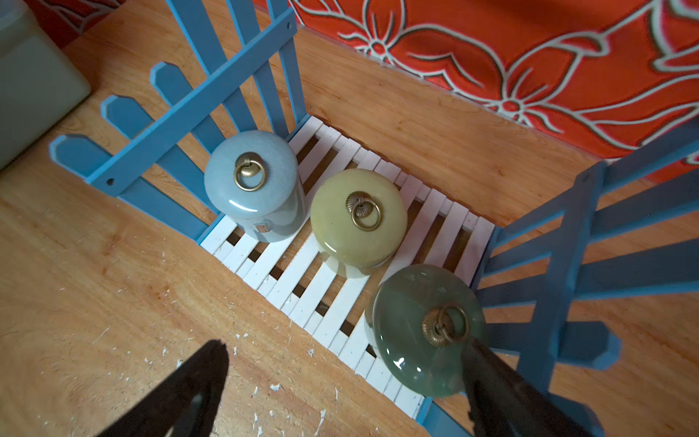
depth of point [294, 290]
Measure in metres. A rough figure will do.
Roughly 0.27 metres from the viewpoint.
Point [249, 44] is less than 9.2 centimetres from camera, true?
No
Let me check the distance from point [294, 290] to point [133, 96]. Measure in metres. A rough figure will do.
Around 0.38 metres.
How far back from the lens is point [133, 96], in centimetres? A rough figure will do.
I'd say 38 centimetres.
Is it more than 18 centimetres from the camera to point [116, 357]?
Yes
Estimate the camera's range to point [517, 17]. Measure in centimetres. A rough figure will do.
The camera is 30 centimetres from point [517, 17].
